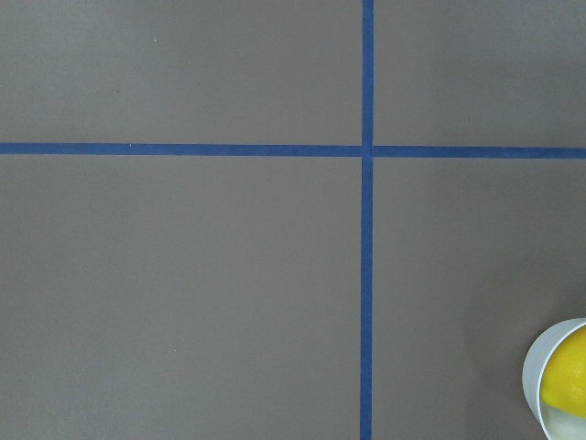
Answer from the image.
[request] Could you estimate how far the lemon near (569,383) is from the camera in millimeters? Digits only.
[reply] 324
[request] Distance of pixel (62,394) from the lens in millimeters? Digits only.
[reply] 371
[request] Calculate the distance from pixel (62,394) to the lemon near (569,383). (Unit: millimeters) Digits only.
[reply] 417
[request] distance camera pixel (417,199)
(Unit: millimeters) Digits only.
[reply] 369
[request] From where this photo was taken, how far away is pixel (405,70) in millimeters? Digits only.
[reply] 371
